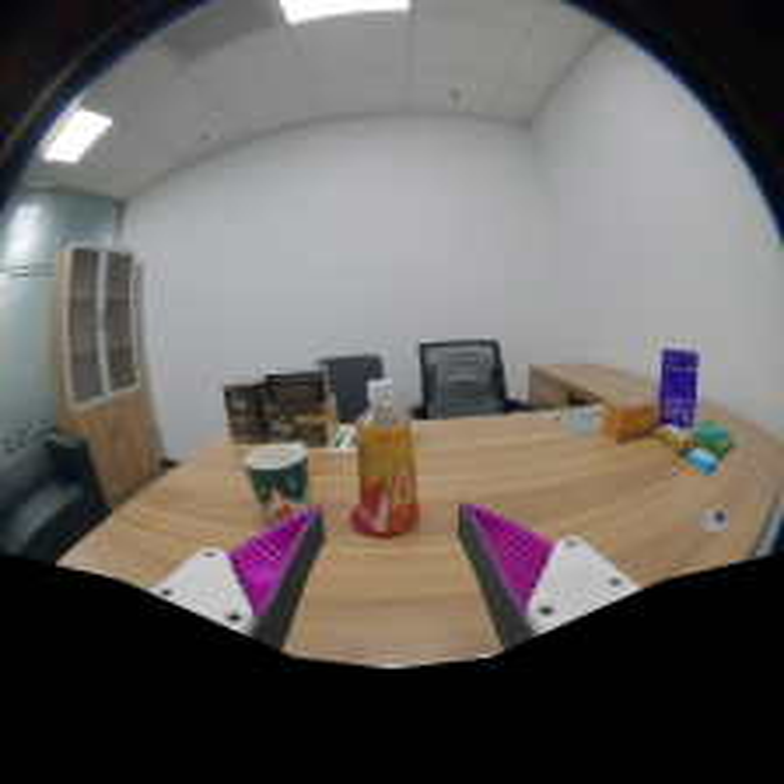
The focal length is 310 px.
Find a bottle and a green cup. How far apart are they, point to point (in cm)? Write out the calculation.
Bottle: pixel (386, 456), depth ≈ 33.4 cm
Green cup: pixel (278, 474), depth ≈ 34.9 cm
Gap in the image plane ≈ 13.8 cm
Depth gap = 34.9 - 33.4 = 1.5 cm
Total distance = √(gap in the image plane² + depth gap²) = √(13.8² + 1.5²) = 13.9 cm
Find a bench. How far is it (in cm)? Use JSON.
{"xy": [631, 491], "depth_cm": 34.5}
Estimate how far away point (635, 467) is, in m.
0.409
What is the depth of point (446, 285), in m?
1.772
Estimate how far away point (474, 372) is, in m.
1.423
